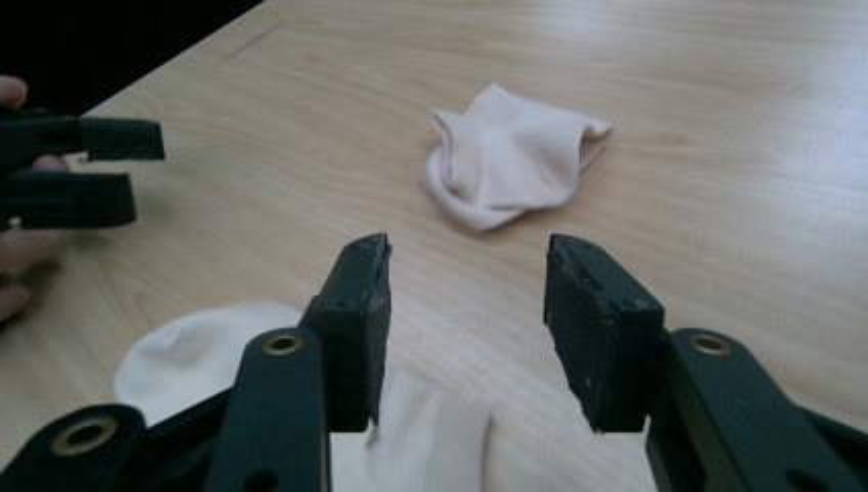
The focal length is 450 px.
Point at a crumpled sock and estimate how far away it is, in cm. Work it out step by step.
Location: (506, 162)
Edge pixels: (439, 141), (575, 187)
Size in pixels = sqrt((575 - 439)^2 + (187 - 141)^2) = 144 px
Real size: about 7.5 cm
Depth = focal length * real size / size in pixels = 450 * 7.5 / 144 = 23.4 cm
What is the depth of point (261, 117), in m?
0.34
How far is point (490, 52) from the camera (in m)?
0.33
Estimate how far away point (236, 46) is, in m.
0.43
